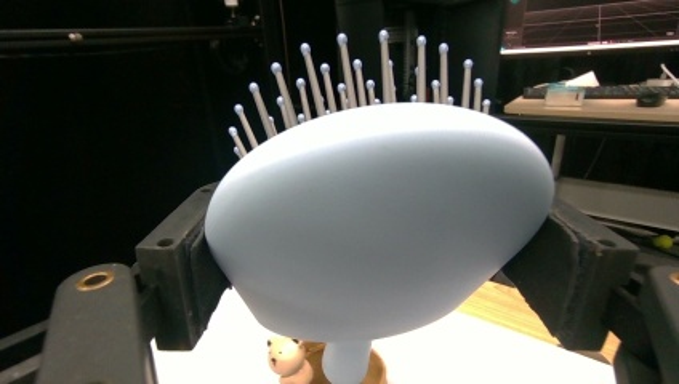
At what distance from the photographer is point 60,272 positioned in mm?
1008

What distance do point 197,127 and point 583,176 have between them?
5.039 feet

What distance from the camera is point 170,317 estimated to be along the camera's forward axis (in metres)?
0.074

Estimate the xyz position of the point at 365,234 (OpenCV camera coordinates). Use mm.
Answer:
(5, 8, 66)

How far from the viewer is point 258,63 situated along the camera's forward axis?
145.1 centimetres

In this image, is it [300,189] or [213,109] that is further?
[213,109]

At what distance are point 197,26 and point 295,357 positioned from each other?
1276 millimetres

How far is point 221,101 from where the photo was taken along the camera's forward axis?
4.476 feet

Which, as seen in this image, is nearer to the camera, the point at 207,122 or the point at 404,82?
the point at 207,122

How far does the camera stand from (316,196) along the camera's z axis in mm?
62

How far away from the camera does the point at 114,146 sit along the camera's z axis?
1.063 meters

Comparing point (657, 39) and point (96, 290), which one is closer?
point (96, 290)

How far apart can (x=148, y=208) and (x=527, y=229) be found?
132.3 cm

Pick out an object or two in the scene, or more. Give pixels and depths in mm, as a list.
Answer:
- blue brush [377,224]: 66 mm

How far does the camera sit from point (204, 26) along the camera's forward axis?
121.7cm

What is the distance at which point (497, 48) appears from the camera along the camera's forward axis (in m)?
1.353

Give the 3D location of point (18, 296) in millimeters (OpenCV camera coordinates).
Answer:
(-867, 284, 936)

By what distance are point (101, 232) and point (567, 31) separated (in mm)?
1710
